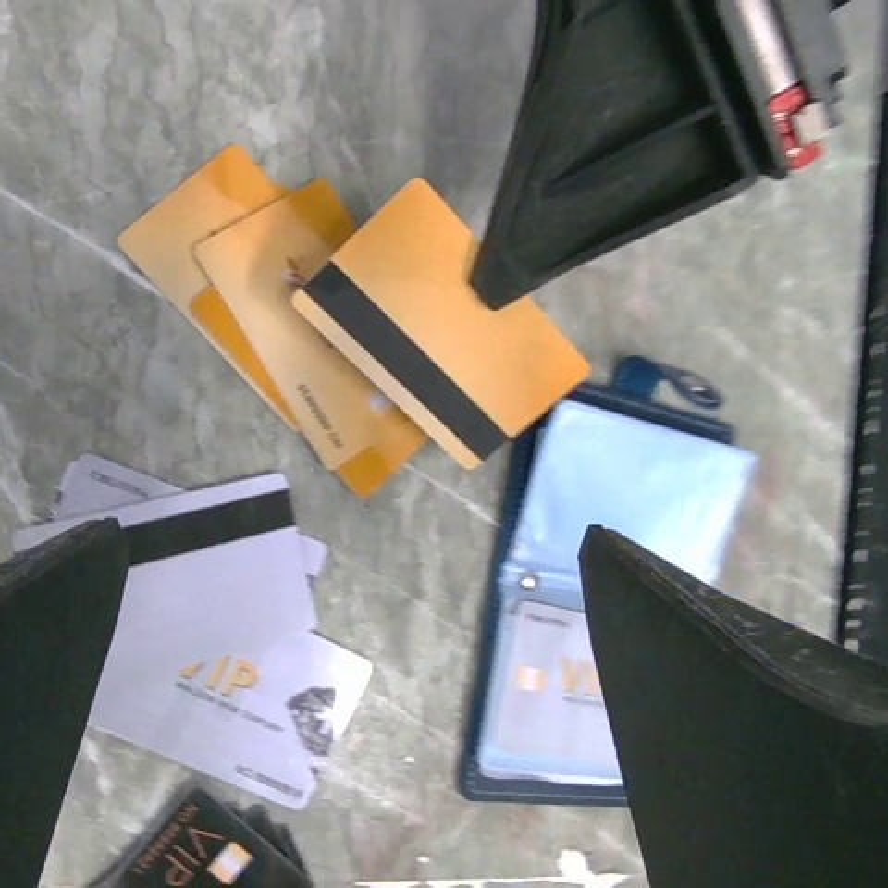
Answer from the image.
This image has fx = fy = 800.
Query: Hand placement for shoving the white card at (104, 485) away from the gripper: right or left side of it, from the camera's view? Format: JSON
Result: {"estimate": "right"}
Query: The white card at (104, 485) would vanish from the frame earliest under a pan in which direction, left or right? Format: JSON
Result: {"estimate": "right"}
